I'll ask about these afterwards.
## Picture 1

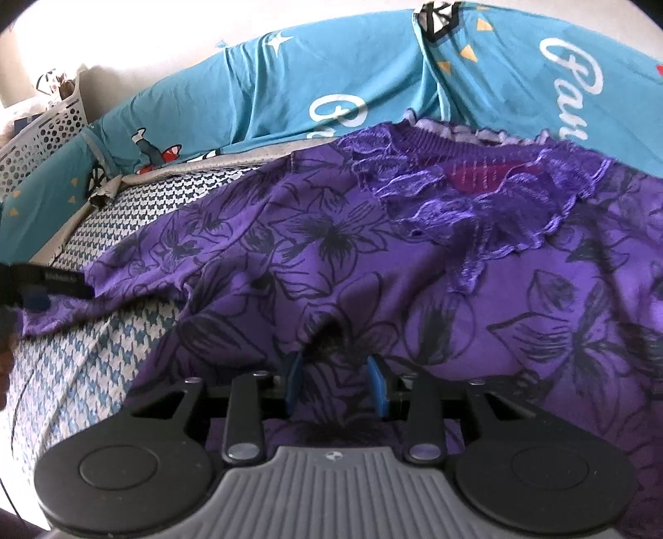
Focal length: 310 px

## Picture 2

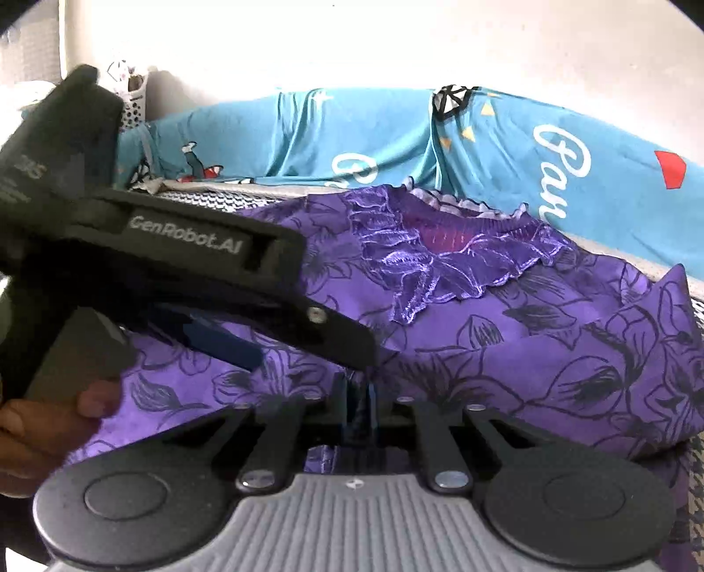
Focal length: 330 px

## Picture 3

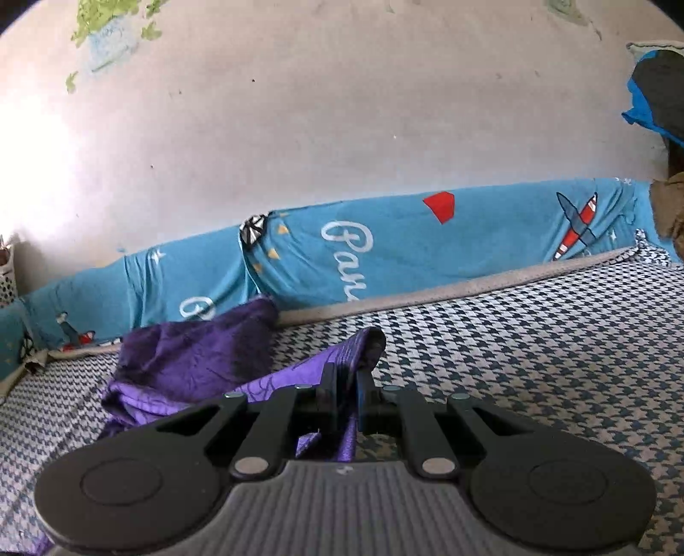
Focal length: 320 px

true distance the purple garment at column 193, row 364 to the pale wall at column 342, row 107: 532 mm
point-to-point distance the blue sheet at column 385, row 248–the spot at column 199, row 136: 446 mm
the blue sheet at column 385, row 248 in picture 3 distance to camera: 532 mm
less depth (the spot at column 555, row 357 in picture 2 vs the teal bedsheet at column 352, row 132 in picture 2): The spot at column 555, row 357 in picture 2
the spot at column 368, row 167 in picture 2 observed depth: 447 mm
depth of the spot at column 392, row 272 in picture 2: 301 mm
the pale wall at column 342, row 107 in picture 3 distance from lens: 557 mm
